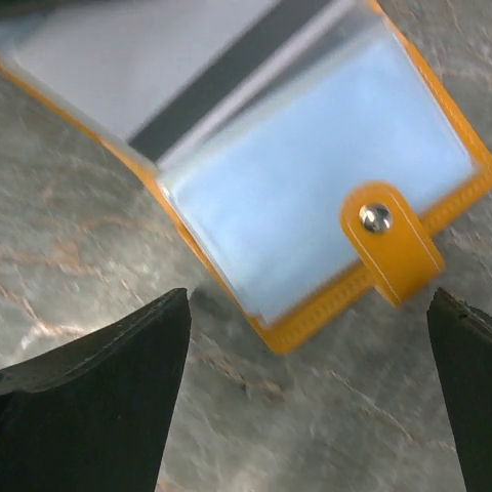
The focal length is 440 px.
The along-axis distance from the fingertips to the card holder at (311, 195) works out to 0.024 m.
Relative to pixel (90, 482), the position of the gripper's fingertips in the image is higher.
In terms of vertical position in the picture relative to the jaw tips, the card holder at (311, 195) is further up.
